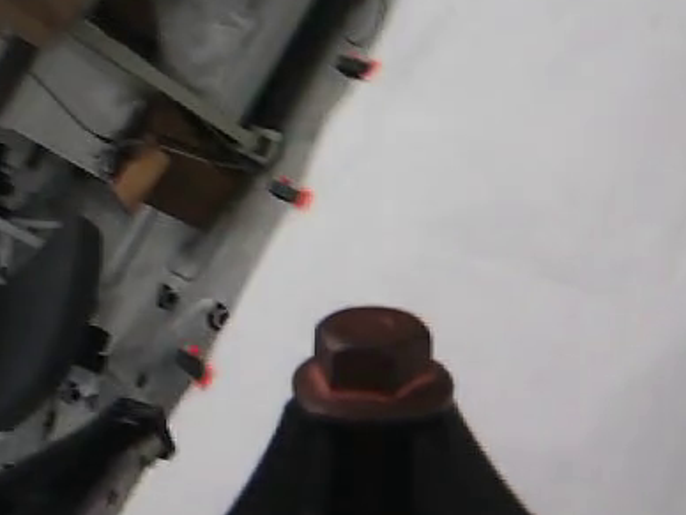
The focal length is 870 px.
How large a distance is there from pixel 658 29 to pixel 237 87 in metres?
2.428

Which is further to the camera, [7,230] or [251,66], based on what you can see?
[7,230]

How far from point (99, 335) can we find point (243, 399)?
6.866 feet

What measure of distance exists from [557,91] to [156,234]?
2875mm

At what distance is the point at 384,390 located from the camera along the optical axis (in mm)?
108

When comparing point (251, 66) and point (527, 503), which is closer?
point (527, 503)

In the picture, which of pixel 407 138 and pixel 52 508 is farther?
pixel 407 138

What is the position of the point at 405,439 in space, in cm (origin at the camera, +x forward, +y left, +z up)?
(10.6, -0.8, -2.2)

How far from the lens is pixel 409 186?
2.075 feet

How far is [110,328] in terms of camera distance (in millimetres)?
3216

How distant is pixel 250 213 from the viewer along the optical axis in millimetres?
2791

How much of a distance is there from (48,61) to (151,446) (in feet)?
9.809

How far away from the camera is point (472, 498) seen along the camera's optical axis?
9.0 centimetres

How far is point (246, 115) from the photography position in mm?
2963

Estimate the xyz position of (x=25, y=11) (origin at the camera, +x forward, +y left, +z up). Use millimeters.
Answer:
(2326, 853, 662)

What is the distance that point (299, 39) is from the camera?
3.032m

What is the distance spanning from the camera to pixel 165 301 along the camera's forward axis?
2958 mm

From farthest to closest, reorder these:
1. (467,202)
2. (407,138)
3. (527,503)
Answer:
(407,138) → (467,202) → (527,503)

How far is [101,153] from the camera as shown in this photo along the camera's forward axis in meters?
3.044

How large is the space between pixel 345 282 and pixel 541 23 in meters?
0.231

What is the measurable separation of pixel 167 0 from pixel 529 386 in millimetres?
2892

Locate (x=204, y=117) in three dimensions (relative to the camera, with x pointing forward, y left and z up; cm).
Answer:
(275.6, 44.3, 44.6)

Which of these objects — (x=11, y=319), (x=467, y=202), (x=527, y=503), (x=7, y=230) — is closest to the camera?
(x=527, y=503)
